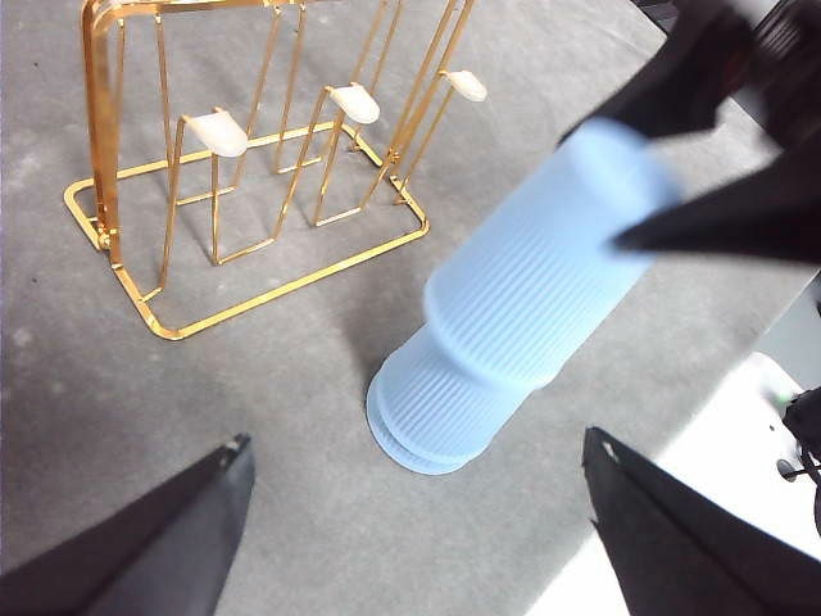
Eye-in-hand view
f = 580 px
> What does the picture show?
A dark gripper holds a ribbed light blue cup-like object above another one on a grey surface, next to a gold wire rack with pale tips.
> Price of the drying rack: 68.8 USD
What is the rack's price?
The drying rack's price is 68.8 USD.
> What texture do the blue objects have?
They have fine ribs running along their sides.
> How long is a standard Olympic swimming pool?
A standard Olympic swimming pool is 50 metres long.
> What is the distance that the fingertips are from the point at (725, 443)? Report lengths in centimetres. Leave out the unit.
44.7
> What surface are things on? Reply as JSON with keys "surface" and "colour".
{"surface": "flat, mottled surface", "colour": "grey"}
